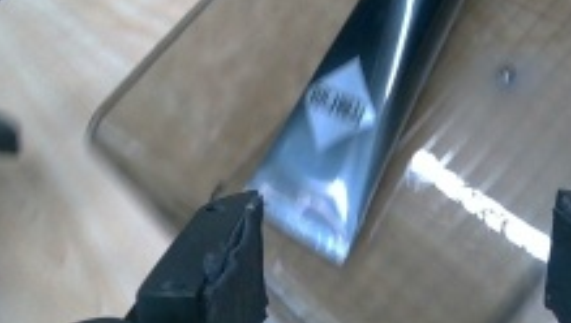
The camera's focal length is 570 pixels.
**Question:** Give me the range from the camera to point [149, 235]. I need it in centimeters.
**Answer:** 28.1 cm

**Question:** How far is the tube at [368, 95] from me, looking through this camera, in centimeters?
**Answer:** 23.2 cm

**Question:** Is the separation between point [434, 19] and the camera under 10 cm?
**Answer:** no

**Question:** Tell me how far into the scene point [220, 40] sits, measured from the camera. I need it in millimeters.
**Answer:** 230 mm

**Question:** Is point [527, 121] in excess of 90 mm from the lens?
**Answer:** yes

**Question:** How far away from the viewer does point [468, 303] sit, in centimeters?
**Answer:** 20.1 cm

